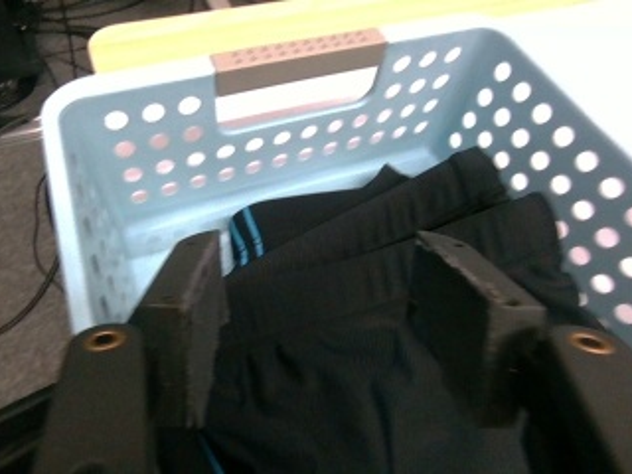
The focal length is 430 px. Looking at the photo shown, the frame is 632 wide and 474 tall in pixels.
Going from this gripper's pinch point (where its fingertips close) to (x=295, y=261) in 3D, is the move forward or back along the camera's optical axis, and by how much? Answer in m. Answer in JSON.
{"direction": "forward", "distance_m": 0.074}

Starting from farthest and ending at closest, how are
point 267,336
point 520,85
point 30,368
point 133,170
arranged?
1. point 30,368
2. point 520,85
3. point 133,170
4. point 267,336

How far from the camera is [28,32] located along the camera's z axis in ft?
3.535

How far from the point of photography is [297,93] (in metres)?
0.296

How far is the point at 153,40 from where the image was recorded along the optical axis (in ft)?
1.122

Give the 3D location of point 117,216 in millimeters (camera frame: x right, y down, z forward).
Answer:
(-99, -10, 207)

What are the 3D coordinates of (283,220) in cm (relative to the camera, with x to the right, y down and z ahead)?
(-1.6, -0.8, 20.9)

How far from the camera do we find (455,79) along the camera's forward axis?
235 mm

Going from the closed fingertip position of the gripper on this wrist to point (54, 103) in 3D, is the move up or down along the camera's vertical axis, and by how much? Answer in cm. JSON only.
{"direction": "up", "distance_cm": 5.6}

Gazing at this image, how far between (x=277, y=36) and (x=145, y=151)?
232mm

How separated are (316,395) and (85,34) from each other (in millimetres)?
1496

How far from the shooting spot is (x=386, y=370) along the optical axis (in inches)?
7.00

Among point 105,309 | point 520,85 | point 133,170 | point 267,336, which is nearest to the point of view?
point 105,309

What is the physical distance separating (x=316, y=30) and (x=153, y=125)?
254mm

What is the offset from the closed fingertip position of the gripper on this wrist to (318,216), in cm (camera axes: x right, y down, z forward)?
(0.1, -1.8, 10.0)

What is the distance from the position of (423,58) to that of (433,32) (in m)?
0.012

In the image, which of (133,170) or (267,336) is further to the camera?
(133,170)

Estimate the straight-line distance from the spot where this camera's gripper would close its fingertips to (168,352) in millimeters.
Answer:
53

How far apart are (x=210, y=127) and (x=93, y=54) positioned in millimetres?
209

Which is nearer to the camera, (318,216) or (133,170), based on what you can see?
(133,170)

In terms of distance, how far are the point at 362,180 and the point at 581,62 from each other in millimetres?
240

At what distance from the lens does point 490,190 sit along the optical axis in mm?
207

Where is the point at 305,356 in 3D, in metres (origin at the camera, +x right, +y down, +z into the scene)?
(-0.005, 0.047, 0.169)

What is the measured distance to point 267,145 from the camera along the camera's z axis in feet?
0.711

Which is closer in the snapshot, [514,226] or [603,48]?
[514,226]

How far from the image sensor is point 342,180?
25.7 cm

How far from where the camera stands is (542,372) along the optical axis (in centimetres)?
6.7
